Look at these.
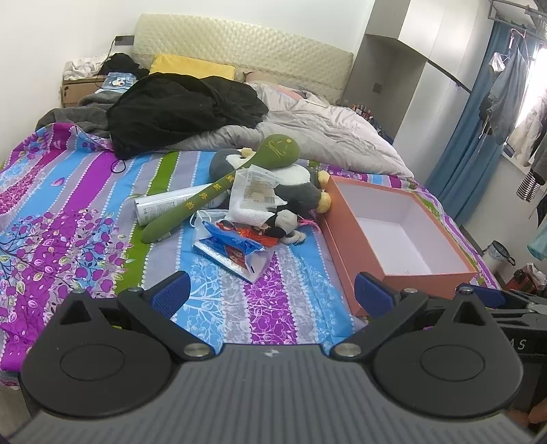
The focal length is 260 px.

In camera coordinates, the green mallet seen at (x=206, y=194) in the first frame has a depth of 538 mm.
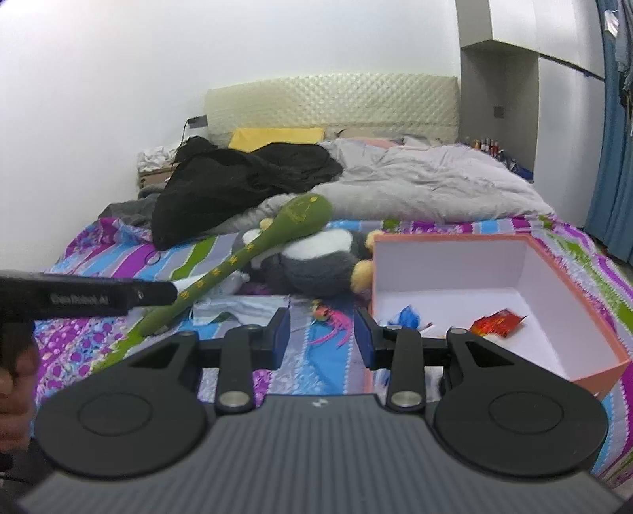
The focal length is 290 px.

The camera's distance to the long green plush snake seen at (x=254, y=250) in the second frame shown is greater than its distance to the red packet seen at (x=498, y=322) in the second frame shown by 125 mm.
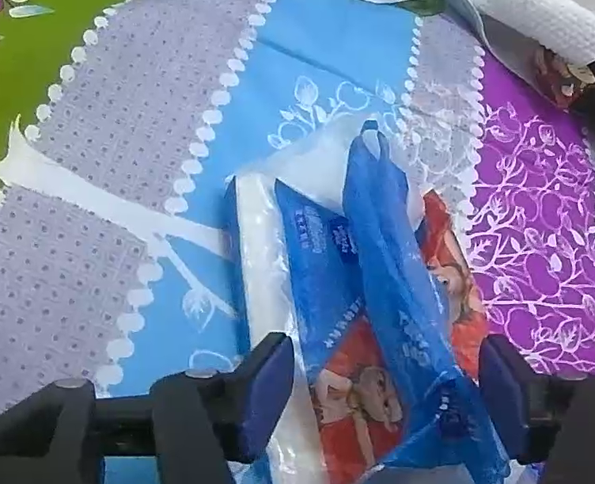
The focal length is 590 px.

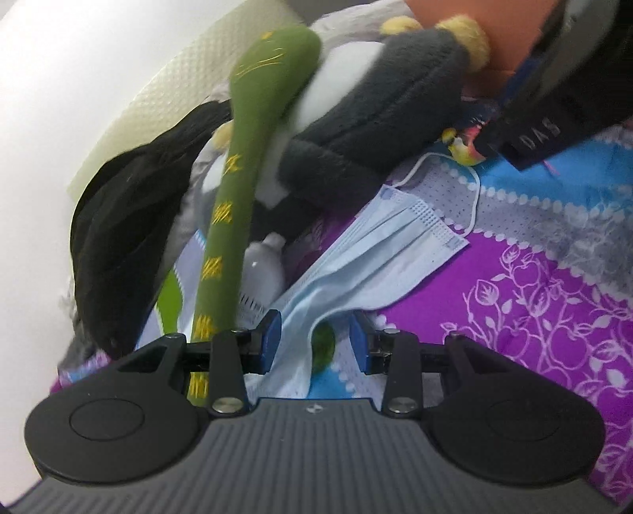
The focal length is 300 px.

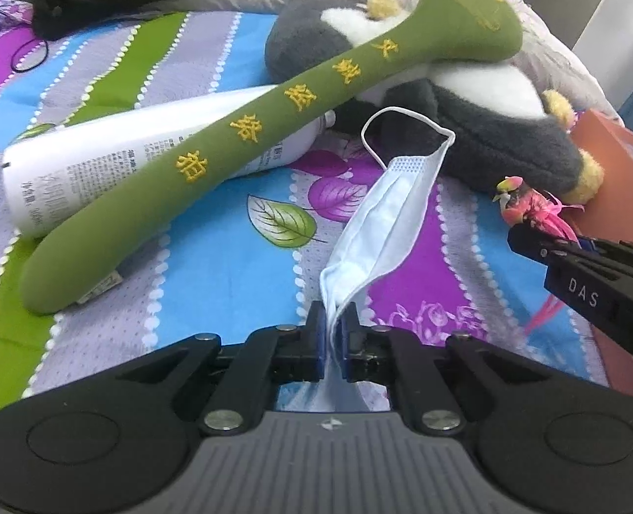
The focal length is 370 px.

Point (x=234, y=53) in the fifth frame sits 330 mm from the camera.
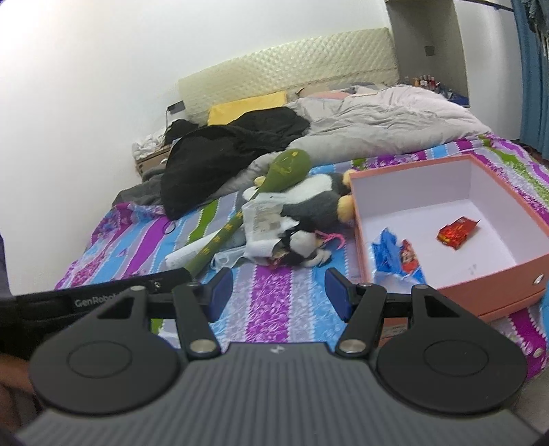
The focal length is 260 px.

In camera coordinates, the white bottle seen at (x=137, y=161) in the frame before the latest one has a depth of 182 mm.
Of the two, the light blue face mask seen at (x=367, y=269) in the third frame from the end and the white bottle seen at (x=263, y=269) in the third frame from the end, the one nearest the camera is the light blue face mask.
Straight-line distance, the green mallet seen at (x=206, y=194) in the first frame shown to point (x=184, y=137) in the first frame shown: 315 mm.
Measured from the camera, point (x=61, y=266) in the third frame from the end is 1339 mm away.
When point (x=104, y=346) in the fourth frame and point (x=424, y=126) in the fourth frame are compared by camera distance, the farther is point (x=104, y=346) in the fourth frame.
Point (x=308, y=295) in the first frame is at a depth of 462 mm.
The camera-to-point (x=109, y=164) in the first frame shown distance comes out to 625 mm.
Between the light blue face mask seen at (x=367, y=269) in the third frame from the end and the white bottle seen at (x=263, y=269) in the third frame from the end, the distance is 79 mm.
